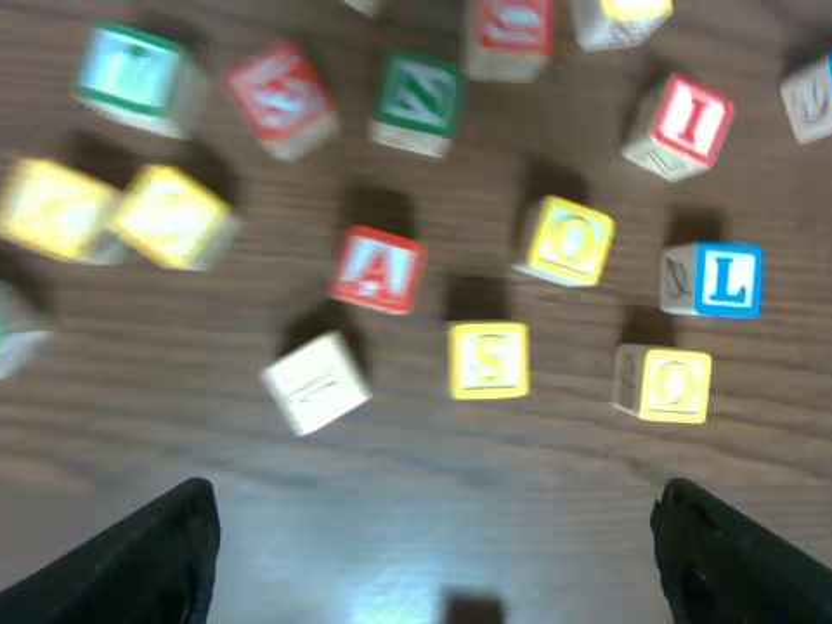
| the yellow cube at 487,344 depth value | 9 inches |
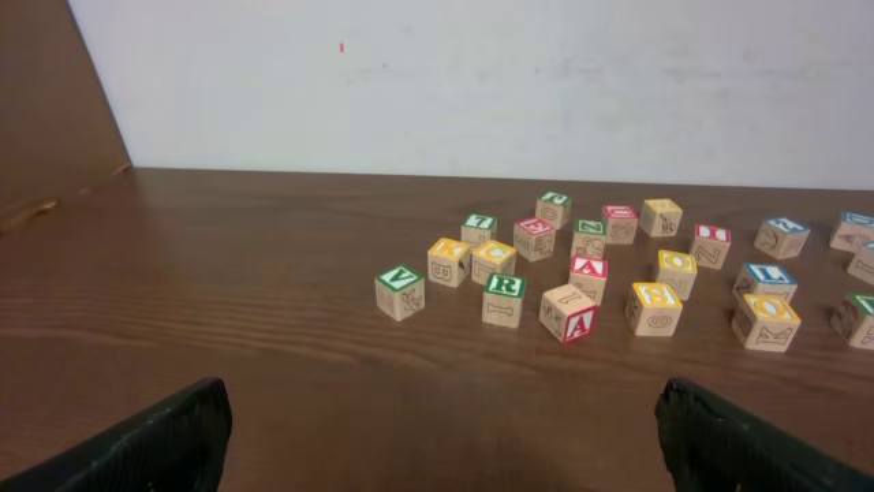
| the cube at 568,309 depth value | 13 inches |
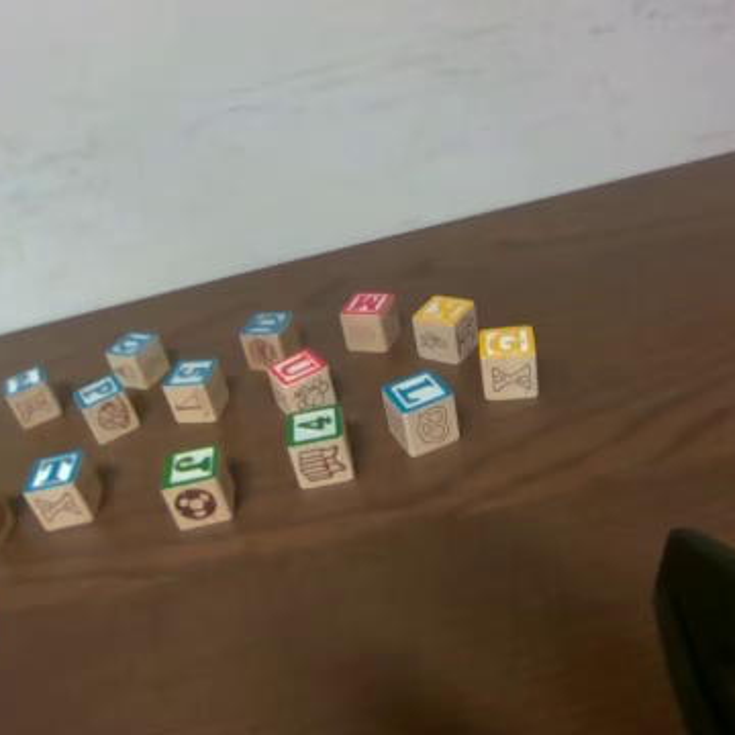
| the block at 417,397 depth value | 14 inches |
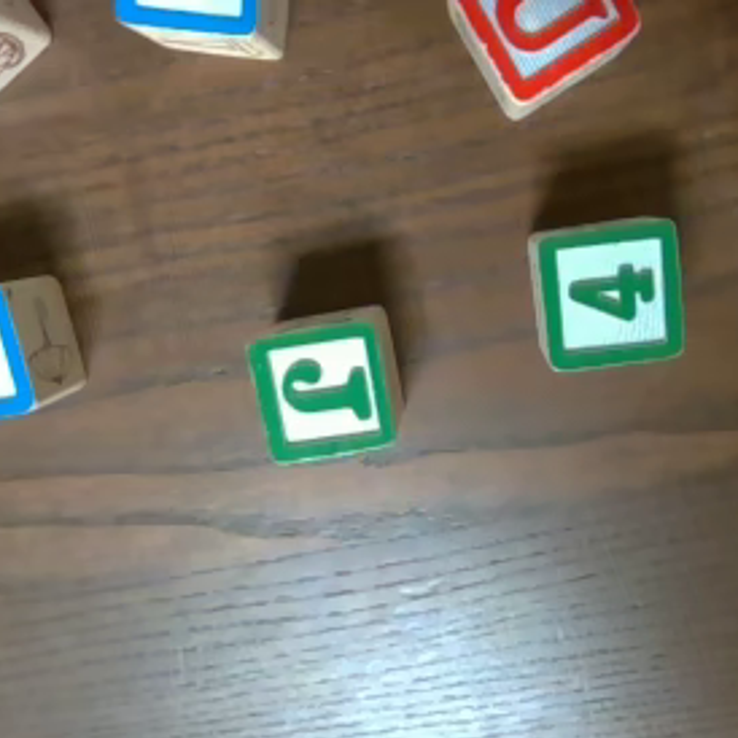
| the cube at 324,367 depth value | 8 inches |
